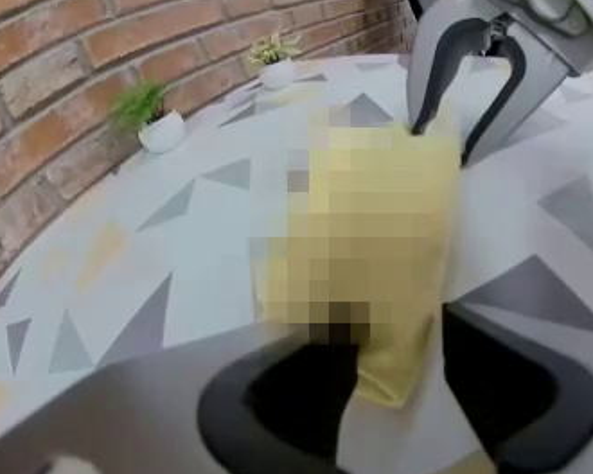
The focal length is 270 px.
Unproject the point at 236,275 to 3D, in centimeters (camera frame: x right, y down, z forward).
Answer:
(-3.8, 2.4, 17.9)

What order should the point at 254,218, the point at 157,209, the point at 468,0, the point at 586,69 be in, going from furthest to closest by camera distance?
1. the point at 157,209
2. the point at 254,218
3. the point at 468,0
4. the point at 586,69

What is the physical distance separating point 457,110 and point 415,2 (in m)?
0.661

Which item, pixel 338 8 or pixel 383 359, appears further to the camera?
pixel 338 8

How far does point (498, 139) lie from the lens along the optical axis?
0.130m

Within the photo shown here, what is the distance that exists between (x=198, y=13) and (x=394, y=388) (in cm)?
54.2

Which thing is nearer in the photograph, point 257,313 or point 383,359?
point 383,359

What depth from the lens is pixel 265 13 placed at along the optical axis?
44.9cm

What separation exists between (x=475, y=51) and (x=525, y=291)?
181 millimetres

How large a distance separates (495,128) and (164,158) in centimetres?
37.2

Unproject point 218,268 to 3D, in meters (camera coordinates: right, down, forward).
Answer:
(-0.051, 0.021, 0.189)

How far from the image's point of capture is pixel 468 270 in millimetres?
121

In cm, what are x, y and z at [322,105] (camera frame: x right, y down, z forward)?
(2.6, -16.7, 32.1)

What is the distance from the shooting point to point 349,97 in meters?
0.314

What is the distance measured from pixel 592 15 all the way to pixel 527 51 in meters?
0.046

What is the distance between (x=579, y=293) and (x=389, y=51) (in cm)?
109.1

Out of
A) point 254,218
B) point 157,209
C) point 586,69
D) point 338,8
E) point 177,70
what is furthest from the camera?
point 338,8

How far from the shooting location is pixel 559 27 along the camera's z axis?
0.228ft

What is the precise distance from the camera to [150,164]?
13.95 inches

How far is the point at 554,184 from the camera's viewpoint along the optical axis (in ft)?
0.403

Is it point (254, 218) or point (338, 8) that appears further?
point (338, 8)

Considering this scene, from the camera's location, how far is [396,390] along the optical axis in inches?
4.42

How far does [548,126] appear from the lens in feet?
0.506
